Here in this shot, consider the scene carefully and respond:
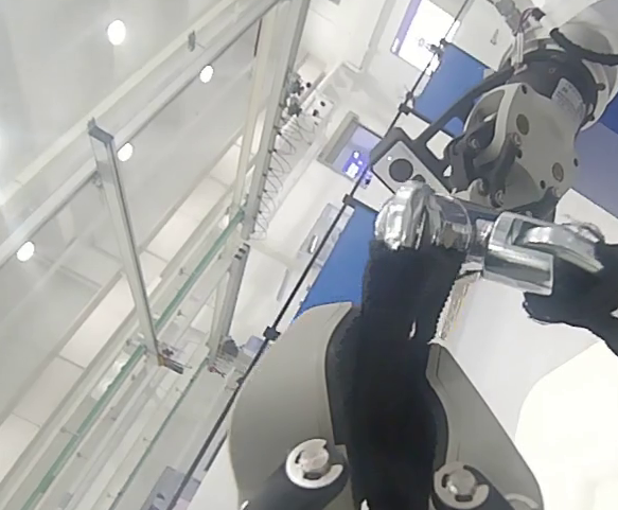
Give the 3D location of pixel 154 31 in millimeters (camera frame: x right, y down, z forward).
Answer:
(-1298, -1880, 4975)

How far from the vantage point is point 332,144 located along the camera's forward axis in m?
5.94

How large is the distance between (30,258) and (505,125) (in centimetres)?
471.5

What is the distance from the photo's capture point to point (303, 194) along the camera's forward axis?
5.98 metres

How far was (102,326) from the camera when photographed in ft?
18.11

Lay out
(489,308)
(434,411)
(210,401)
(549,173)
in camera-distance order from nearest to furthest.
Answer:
(434,411) → (549,173) → (489,308) → (210,401)

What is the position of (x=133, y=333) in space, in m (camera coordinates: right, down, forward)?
(-1.907, 0.862, 5.804)

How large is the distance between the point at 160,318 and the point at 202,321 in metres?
0.46

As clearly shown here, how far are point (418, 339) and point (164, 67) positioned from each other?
202.50 inches

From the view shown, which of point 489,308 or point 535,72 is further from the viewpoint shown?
point 489,308

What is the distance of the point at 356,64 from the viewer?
5994mm

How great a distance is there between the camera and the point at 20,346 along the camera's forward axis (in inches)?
180.79

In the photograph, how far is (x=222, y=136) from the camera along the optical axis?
608.3 cm

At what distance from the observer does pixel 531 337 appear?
2.35 meters

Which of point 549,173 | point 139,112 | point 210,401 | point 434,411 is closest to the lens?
point 434,411

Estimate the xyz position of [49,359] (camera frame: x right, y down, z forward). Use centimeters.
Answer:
(-235.9, 96.0, 488.1)

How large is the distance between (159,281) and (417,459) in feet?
20.05

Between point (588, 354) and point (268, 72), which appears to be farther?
point (268, 72)

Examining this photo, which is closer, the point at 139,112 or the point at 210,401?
the point at 139,112

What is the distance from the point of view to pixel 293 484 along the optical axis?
0.274ft

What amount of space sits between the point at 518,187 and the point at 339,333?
0.712 feet

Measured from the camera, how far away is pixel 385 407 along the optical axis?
115mm

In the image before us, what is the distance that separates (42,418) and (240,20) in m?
4.14
